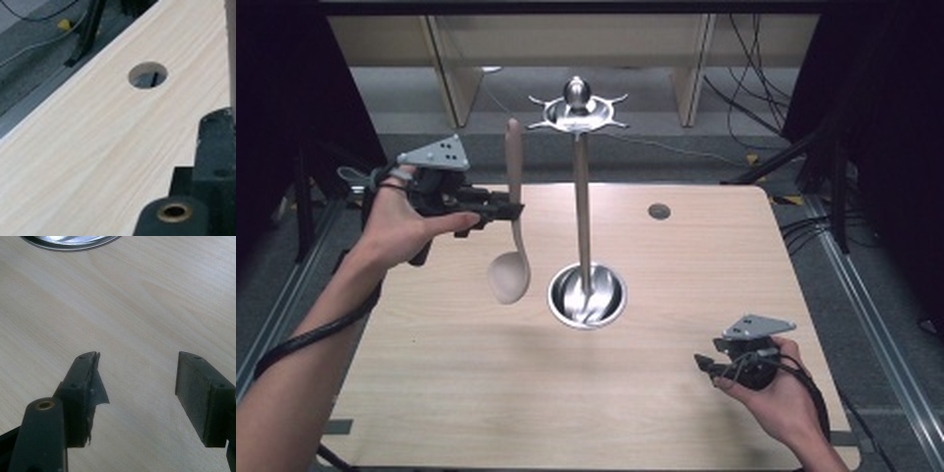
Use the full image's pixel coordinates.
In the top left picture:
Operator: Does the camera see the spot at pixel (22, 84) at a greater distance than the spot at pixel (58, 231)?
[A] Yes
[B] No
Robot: A
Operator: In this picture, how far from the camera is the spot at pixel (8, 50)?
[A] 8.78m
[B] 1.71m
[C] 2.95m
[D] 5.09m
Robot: B
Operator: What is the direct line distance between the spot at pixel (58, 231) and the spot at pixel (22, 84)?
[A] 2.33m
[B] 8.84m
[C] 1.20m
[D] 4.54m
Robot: C
